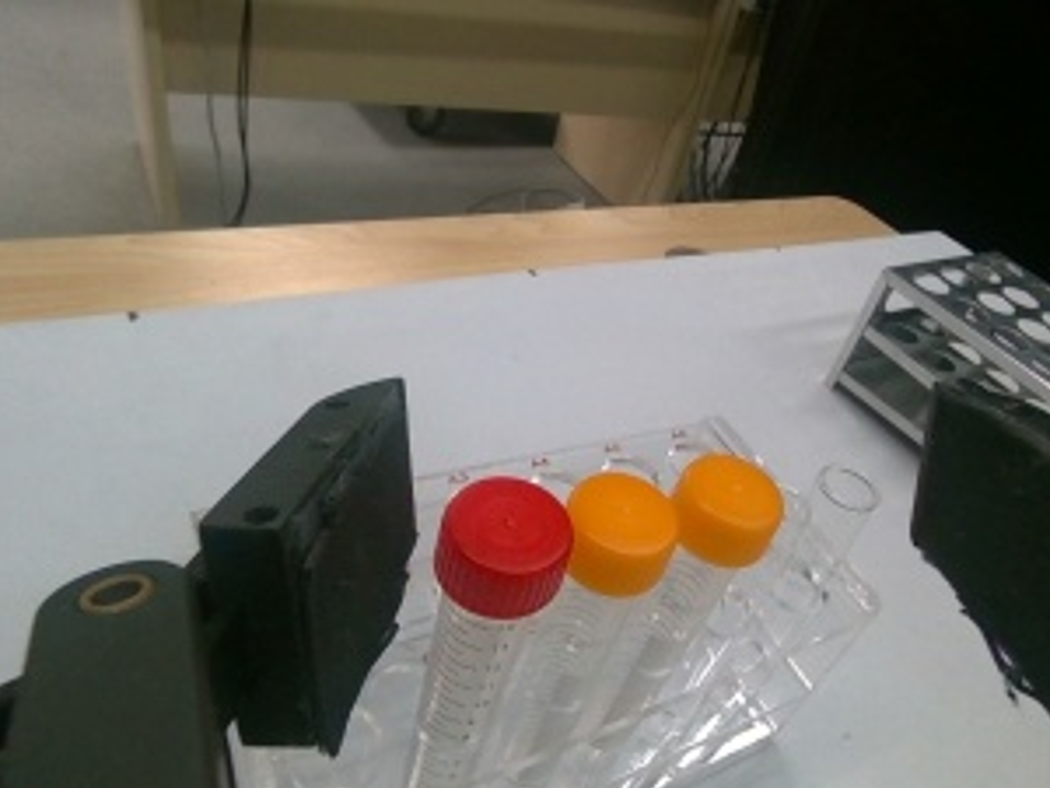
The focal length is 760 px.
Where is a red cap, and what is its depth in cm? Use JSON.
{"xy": [502, 551], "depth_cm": 11.4}
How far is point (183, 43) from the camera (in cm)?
126.7
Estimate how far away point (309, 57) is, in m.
1.369
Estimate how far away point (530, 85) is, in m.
1.628
